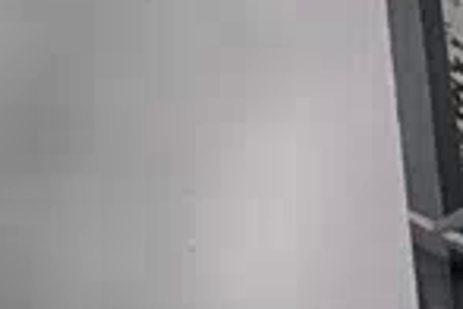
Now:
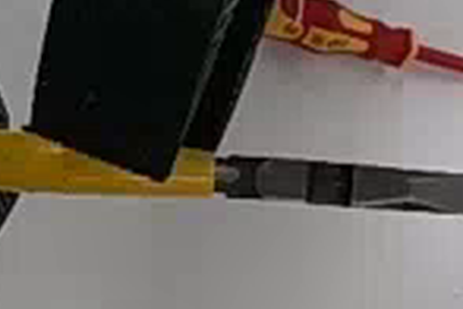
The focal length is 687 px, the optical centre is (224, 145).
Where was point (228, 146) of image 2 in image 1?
out of view
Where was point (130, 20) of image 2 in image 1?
out of view
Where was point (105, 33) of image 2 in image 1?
out of view
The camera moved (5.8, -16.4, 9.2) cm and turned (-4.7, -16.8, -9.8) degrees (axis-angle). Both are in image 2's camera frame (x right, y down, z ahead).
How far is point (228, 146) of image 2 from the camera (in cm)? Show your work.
Same point in image 1: out of view, so can't triangulate
Depth by eye ≈ 36.0 cm
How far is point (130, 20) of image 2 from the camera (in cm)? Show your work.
Same point in image 1: out of view, so can't triangulate
Depth by eye ≈ 10.8 cm
